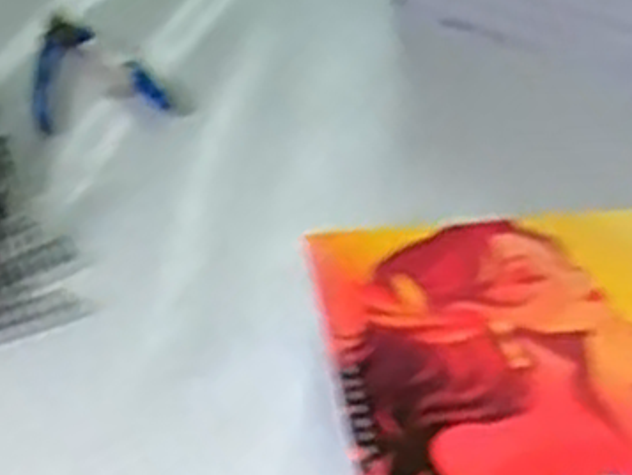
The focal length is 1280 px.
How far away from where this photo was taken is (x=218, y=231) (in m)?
0.604

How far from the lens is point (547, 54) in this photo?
2.300 ft

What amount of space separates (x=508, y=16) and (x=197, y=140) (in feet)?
0.599

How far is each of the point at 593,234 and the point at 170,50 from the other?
0.869 ft

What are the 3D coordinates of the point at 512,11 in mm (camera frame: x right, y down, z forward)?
(103, -119, 700)

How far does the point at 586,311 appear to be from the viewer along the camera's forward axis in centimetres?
50.7

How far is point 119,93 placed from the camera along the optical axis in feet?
2.170

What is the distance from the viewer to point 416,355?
0.483 metres

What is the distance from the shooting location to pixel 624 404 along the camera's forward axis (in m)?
0.471

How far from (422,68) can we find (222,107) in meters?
0.117

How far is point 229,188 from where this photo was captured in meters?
0.625

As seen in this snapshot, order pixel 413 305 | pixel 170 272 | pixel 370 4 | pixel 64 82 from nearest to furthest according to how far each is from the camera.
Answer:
pixel 413 305 → pixel 170 272 → pixel 64 82 → pixel 370 4

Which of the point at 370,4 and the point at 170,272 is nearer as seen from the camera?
the point at 170,272

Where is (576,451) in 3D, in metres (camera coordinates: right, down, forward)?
(0.088, 0.073, 0.455)

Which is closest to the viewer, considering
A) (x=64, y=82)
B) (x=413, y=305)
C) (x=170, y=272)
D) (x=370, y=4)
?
(x=413, y=305)

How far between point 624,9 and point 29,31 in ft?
1.067

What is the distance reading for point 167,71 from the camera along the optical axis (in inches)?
26.71

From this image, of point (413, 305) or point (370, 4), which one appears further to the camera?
point (370, 4)

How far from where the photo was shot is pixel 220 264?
0.590 m

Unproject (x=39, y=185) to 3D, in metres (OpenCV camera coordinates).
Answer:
(-0.133, -0.025, 0.607)

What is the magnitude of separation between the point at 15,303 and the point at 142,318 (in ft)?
0.188

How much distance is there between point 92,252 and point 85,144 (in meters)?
0.077
